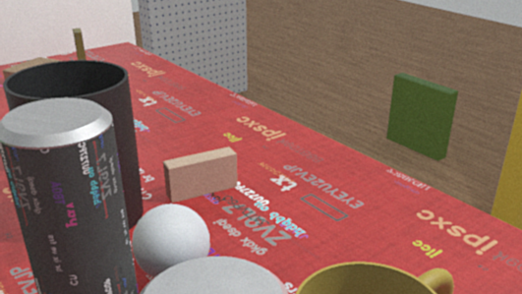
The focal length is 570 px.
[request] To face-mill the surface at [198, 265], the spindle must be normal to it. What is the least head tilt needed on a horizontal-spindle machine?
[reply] 90 degrees.
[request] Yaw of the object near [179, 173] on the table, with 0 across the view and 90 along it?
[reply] 27 degrees.
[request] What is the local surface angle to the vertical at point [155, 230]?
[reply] 51 degrees.
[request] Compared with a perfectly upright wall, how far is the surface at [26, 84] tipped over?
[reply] 0 degrees.
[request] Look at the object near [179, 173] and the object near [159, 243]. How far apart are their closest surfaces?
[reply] 66 millimeters.
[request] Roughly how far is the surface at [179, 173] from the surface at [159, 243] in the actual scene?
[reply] 114 millimeters.
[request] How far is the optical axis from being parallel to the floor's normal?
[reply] 64 degrees.
